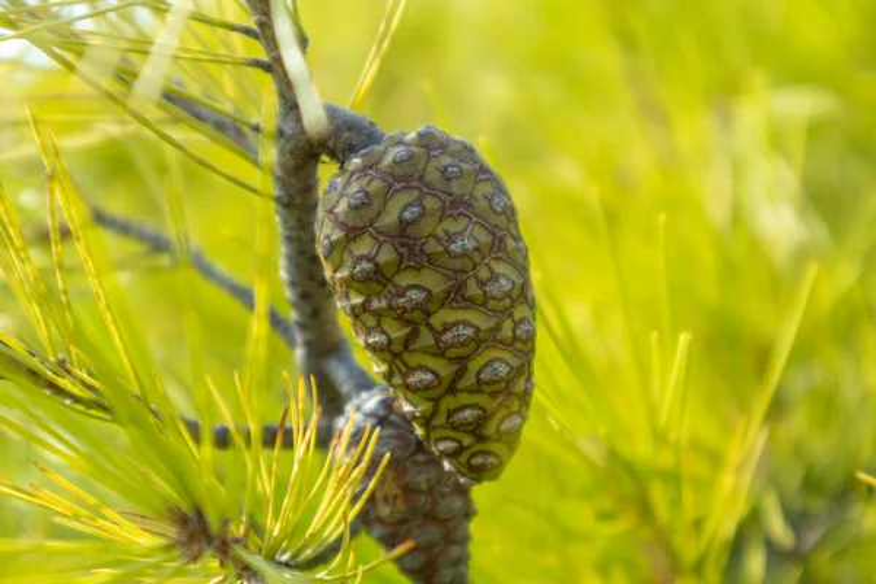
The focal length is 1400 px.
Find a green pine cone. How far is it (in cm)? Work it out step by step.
Pixel: (437, 289)
Edge pixels: (390, 135), (495, 476)
Size in the image = √((495 − 390)² + (476 − 135)²) = 357 px
Physical size ≈ 7.4 cm
Distance = focal length × physical size ÷ size in the image = 1400 × 7.4 ÷ 357 = 29.0 cm
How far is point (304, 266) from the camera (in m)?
0.320
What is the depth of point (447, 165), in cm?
29.2
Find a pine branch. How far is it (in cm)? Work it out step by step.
Pixel: (197, 264)
Edge pixels: (91, 203), (294, 330)
Size in the image = √((294 − 91)² + (330 − 203)²) = 239 px
Physical size ≈ 6.5 cm
Distance = focal length × physical size ÷ size in the image = 1400 × 6.5 ÷ 239 = 38.1 cm
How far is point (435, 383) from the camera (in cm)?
29.0
